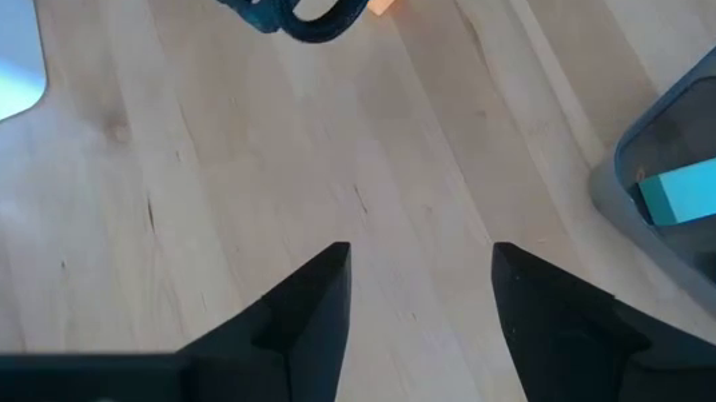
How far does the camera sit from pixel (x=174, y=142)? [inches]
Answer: 14.1 in
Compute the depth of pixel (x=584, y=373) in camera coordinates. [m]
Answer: 0.065 m
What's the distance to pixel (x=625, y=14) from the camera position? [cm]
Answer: 29.2 cm
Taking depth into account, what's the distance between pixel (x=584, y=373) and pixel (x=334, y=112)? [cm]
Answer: 28.7 cm
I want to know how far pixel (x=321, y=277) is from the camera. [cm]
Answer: 8.2 cm
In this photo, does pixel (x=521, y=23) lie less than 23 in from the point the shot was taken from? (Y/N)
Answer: Y
